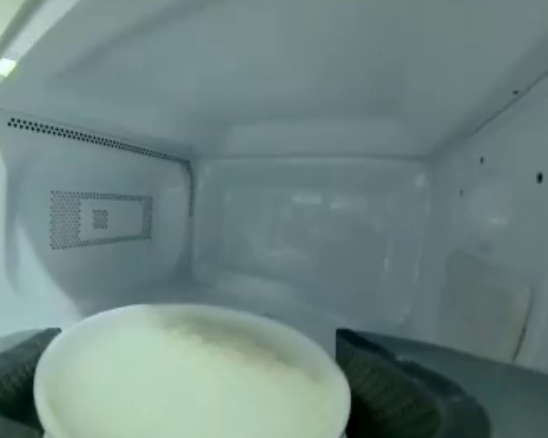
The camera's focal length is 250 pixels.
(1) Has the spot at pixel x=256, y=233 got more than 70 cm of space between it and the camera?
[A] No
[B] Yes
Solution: A
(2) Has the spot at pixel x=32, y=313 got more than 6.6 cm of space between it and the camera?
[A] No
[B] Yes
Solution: B
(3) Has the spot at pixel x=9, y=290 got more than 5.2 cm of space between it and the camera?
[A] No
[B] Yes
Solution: B
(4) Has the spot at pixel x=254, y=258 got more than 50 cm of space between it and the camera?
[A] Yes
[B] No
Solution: B
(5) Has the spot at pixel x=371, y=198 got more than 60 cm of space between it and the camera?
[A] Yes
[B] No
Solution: B
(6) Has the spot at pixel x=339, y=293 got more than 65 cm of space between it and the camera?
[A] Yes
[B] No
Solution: B
